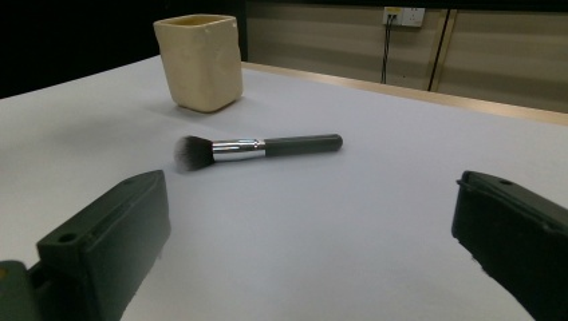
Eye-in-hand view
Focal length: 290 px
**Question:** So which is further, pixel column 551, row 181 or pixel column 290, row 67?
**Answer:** Pixel column 290, row 67.

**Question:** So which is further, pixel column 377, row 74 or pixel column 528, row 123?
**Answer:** Pixel column 377, row 74.

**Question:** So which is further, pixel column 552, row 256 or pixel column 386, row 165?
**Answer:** Pixel column 386, row 165.

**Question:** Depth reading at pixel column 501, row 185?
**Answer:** 0.077 meters.

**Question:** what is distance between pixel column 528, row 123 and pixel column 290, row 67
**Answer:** 1.471 meters.

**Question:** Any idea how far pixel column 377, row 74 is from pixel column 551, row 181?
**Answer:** 1.323 meters.

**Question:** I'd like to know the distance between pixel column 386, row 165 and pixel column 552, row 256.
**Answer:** 0.221 meters.

